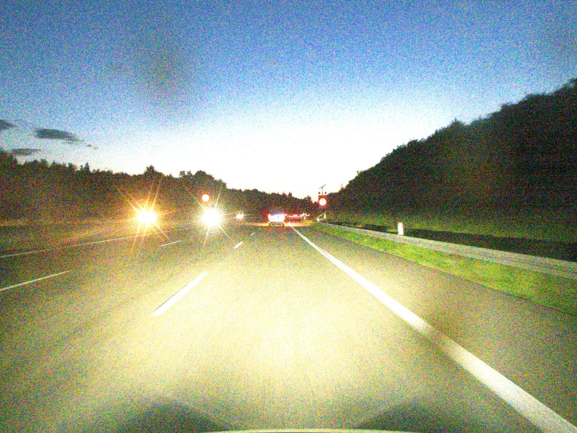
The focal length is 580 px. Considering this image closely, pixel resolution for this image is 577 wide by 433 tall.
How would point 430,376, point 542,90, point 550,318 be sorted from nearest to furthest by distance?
point 430,376 < point 550,318 < point 542,90

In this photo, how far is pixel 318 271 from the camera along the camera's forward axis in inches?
622

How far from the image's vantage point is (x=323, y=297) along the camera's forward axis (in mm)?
10987

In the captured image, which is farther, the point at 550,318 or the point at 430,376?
the point at 550,318

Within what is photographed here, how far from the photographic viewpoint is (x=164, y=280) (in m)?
13.2

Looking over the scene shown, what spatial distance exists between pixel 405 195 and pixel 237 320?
49192mm

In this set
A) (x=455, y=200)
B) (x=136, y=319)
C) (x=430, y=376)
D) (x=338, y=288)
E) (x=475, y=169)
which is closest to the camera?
(x=430, y=376)

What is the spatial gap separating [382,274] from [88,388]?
11005 millimetres

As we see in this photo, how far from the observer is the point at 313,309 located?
944cm

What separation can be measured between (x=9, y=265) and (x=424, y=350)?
13342 millimetres

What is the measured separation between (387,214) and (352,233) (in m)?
13.7

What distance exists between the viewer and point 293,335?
7362 millimetres

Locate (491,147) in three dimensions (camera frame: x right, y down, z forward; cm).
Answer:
(1695, -551, 4864)

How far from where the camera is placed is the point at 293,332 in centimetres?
767

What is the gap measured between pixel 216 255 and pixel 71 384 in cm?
1608

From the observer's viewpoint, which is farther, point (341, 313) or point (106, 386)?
point (341, 313)

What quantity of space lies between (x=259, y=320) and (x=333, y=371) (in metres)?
2.88

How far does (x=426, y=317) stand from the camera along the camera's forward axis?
29.5ft

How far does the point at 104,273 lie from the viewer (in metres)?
14.6

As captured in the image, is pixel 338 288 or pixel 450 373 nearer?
pixel 450 373

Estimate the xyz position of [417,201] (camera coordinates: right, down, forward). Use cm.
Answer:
(1107, -126, 4989)

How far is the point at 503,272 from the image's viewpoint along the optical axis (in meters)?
14.0

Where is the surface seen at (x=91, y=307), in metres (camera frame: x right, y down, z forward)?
(-3.18, 1.39, 9.37)
